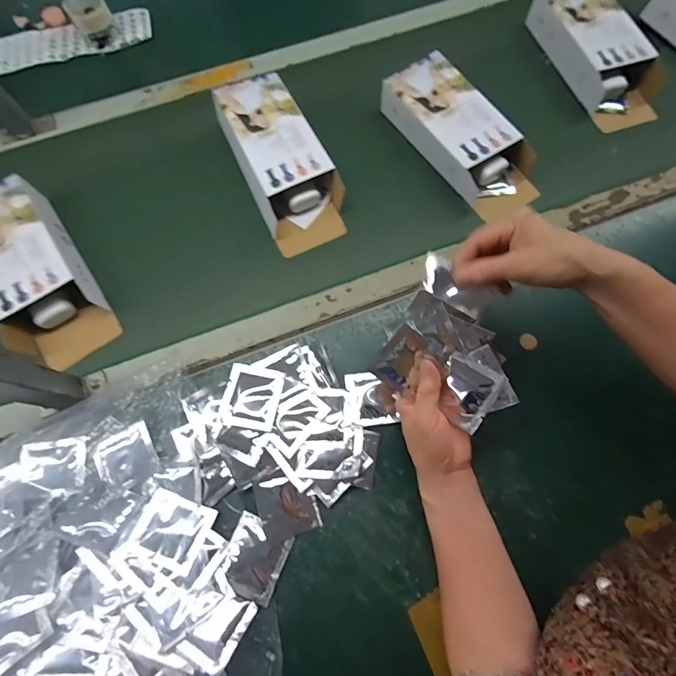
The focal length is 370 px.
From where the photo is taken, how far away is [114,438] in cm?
43.1

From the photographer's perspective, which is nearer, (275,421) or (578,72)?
(275,421)

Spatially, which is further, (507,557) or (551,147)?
(551,147)

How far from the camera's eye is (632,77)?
0.567 metres

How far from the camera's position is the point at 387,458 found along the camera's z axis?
42.5cm

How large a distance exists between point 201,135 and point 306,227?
0.866 ft

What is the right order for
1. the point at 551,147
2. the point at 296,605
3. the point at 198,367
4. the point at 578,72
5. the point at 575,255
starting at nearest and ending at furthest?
1. the point at 575,255
2. the point at 296,605
3. the point at 198,367
4. the point at 578,72
5. the point at 551,147

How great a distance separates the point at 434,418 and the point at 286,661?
0.931 ft

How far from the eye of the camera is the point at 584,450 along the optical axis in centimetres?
51.3

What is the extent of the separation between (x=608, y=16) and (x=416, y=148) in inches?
14.31

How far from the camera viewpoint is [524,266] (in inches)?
13.61

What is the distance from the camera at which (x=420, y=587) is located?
388mm

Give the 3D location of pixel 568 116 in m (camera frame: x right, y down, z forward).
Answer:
(0.380, -0.366, 0.611)

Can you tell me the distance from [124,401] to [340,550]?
27.6cm

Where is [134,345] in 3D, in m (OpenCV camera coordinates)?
(-0.322, 0.012, 0.587)

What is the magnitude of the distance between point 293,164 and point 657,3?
26.99 inches

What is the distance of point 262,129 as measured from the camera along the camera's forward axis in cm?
50.4

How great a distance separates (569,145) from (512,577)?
2.185ft

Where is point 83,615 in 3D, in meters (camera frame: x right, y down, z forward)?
(-0.234, 0.255, 0.341)

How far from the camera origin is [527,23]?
0.623 metres

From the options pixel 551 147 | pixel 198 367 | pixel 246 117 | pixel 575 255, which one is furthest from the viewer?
pixel 551 147

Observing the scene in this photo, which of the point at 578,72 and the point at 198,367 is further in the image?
the point at 578,72

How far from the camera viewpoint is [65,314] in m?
0.476
